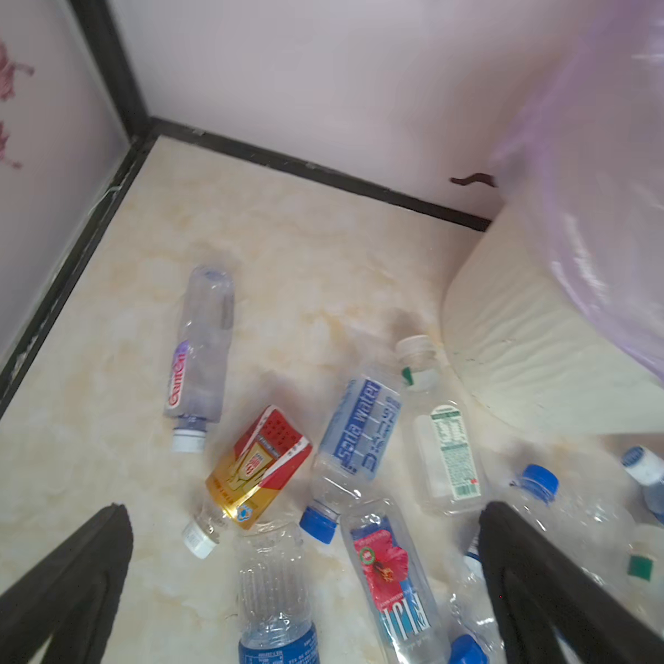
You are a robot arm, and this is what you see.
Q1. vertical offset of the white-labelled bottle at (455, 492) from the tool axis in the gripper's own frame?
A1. 191mm down.

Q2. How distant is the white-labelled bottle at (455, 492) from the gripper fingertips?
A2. 290mm.

